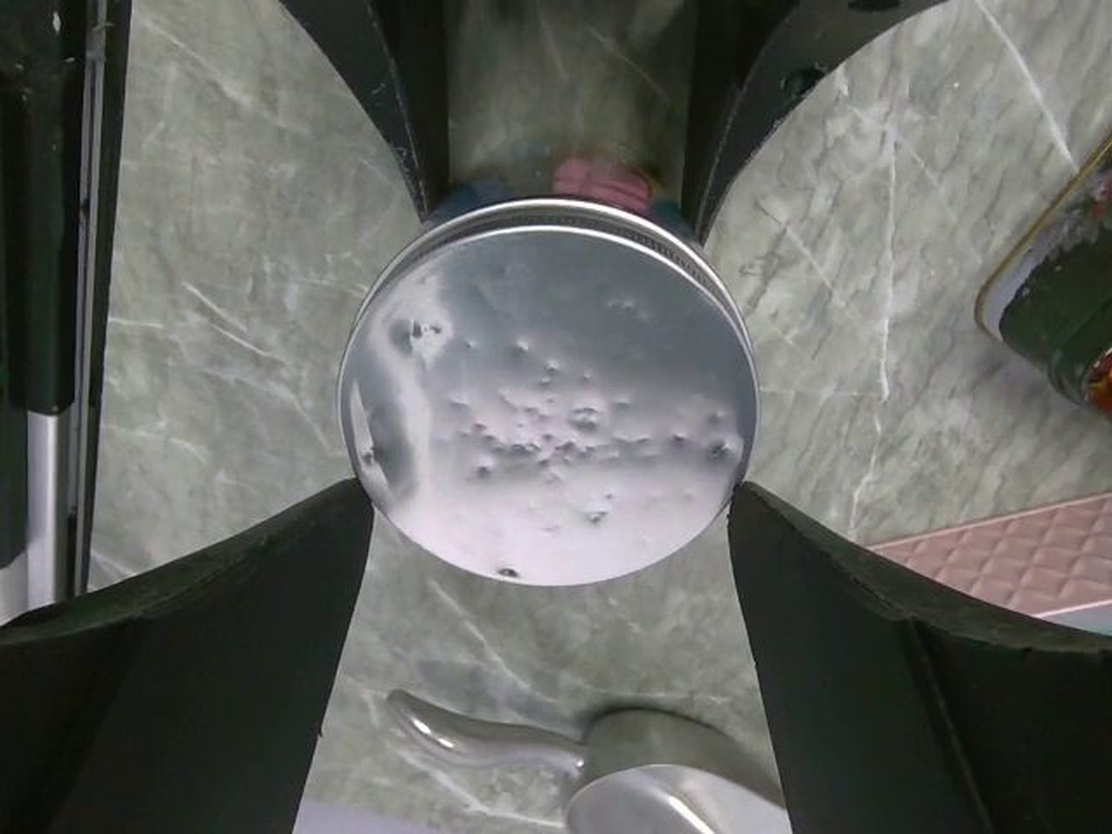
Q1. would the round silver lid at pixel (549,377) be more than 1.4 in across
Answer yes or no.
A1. Yes.

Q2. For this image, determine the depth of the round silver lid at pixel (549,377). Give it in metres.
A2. 0.128 m.

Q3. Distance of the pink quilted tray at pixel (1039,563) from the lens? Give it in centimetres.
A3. 25.0 cm.

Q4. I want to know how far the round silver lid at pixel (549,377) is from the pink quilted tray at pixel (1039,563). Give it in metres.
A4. 0.224 m.

